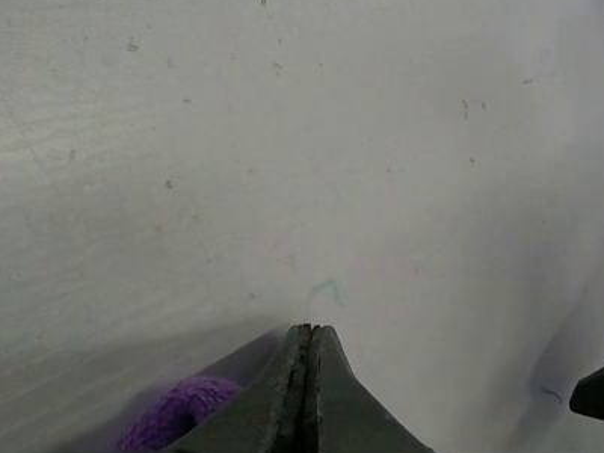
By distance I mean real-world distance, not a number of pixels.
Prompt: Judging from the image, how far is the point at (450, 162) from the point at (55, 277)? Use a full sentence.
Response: The estimated distance from the point at (55, 277) to the point at (450, 162) is 0.146 metres.

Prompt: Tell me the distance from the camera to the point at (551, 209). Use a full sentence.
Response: In camera coordinates, the point at (551, 209) has a depth of 0.272 metres.

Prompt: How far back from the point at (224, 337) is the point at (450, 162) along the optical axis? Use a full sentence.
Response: Along the viewing axis, the point at (450, 162) lies beyond the point at (224, 337) by 0.075 metres.

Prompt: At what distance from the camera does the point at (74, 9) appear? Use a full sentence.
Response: Looking through the camera, the point at (74, 9) is about 0.123 metres away.

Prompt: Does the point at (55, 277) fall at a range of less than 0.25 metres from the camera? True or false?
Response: true

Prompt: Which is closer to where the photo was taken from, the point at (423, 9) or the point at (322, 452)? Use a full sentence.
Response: Measured from the camera, the closer of the point at (423, 9) and the point at (322, 452) is the point at (322, 452).

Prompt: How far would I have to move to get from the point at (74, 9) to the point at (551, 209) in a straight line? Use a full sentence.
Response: The Euclidean distance from the point at (74, 9) to the point at (551, 209) measures 0.225 metres.

